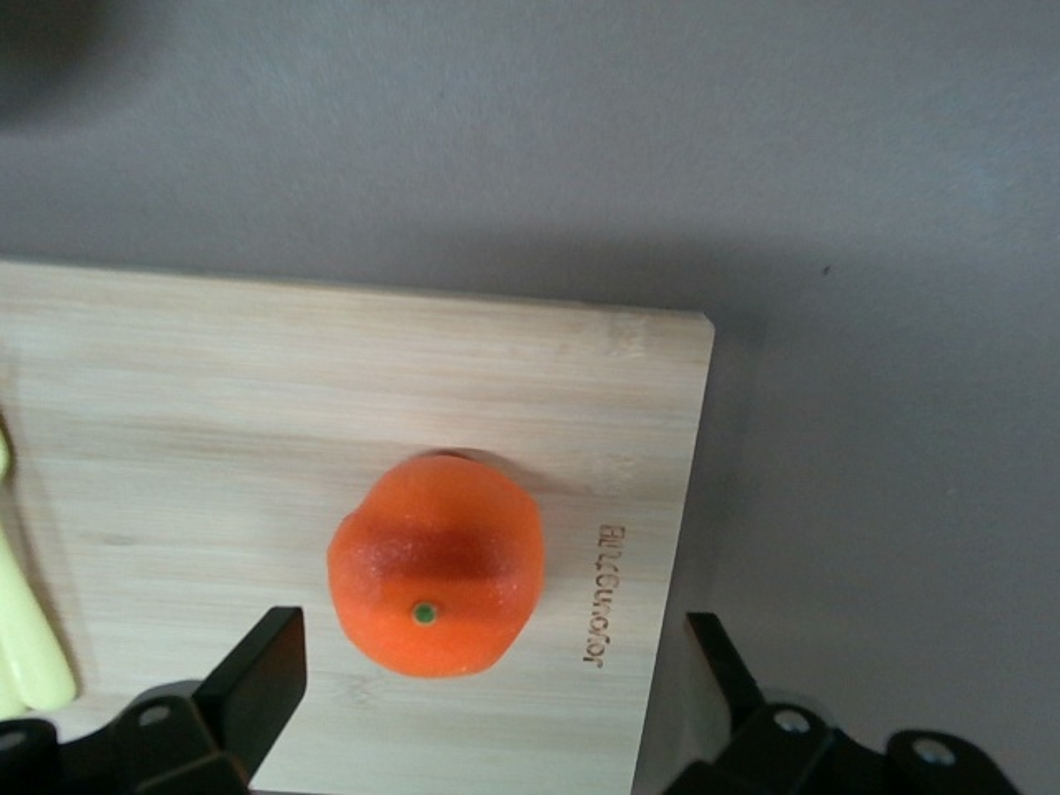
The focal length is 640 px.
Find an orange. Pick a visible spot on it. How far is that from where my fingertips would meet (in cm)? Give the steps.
Where the fingertips would meet: at (494, 647), depth ≈ 16.4 cm
Orange: at (436, 565), depth ≈ 20.0 cm
Forward = object depth - fingertip depth = 20.0 - 16.4 = 3.6 cm
Right of the fingertips ≈ -2.0 cm
Down from the fingertips ≈ -1.2 cm
Total distance = sqrt(forward^2 + right^2 + down^2) = sqrt(3.6^2 + (-2.0)^2 + (-1.2)^2) = 4.3 cm
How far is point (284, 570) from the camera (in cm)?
26.0
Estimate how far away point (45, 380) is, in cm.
23.2
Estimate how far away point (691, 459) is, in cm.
24.6
